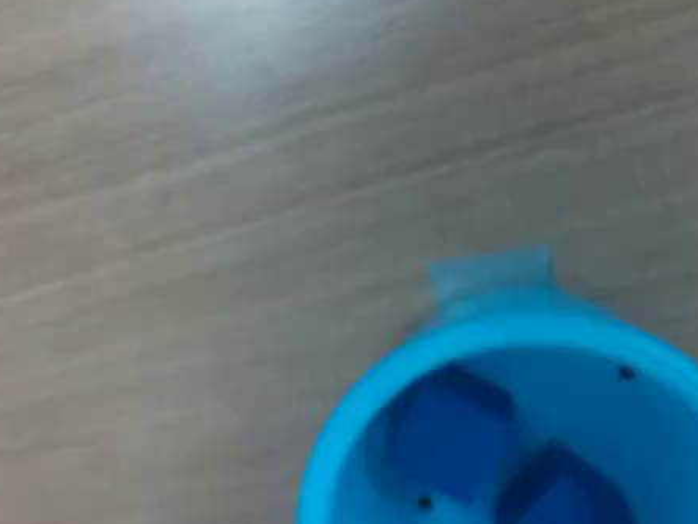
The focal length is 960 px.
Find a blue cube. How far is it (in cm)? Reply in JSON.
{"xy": [453, 430], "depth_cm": 24.6}
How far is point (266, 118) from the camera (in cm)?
25.9
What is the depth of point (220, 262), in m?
0.268
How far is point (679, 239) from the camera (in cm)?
25.6
